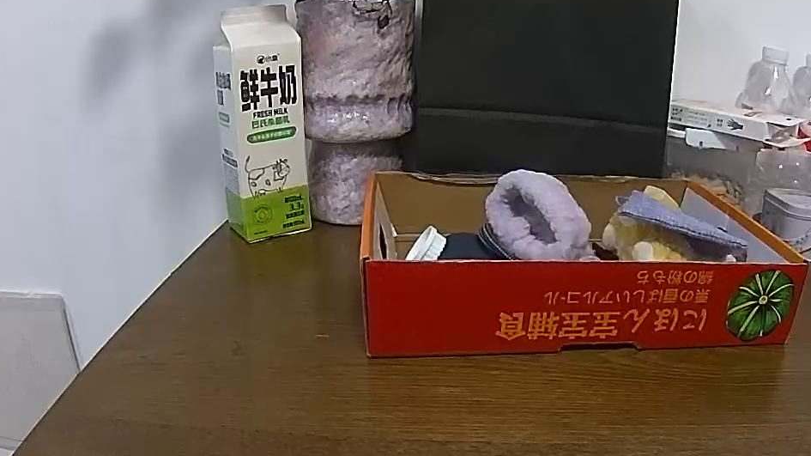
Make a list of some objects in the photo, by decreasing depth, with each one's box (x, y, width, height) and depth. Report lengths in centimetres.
1. clear plastic bottle: [737, 46, 55, 67]; 66.8 cm
2. white green milk carton: [215, 5, 96, 237]; 54.5 cm
3. fluffy lavender scrunchie: [485, 169, 106, 91]; 50.4 cm
4. red cardboard box: [360, 173, 448, 184]; 41.0 cm

